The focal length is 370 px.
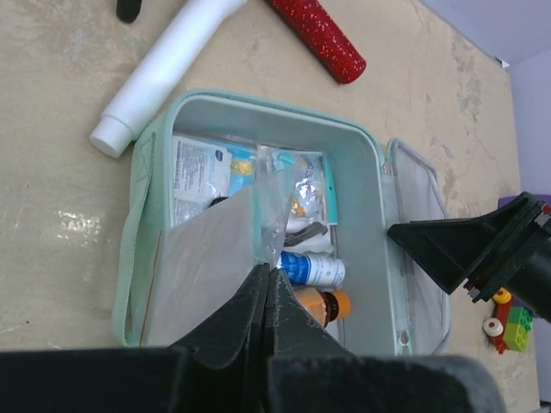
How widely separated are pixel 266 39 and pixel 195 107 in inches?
7.37

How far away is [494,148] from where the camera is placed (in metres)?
0.722

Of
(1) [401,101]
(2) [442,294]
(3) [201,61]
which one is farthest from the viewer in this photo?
(1) [401,101]

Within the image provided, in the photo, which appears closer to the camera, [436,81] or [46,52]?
[46,52]

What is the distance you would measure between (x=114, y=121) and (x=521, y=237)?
0.325 metres

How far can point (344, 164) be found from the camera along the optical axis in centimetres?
39.7

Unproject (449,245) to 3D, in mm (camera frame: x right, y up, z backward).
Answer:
(149, -33, -314)

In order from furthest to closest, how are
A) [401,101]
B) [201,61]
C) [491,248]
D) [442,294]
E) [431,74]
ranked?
1. [431,74]
2. [401,101]
3. [442,294]
4. [201,61]
5. [491,248]

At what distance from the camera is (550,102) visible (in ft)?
2.534

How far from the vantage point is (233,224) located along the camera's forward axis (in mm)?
176

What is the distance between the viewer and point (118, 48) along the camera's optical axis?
321mm

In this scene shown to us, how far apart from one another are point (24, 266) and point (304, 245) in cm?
23.3

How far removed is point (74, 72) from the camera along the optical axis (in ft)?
0.980

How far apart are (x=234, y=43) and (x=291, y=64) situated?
0.074 metres

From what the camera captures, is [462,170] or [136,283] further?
[462,170]

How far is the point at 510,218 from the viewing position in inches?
10.98

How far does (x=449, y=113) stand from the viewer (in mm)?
635

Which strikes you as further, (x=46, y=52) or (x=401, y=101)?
(x=401, y=101)

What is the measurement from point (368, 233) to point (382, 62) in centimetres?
29.7

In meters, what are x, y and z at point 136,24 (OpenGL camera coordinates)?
(-0.123, 0.161, -0.333)

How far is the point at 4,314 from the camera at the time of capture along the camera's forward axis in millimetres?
251

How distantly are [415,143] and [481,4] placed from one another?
0.343 meters

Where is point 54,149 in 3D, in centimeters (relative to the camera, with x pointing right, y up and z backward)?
(-16.5, 4.2, -28.2)
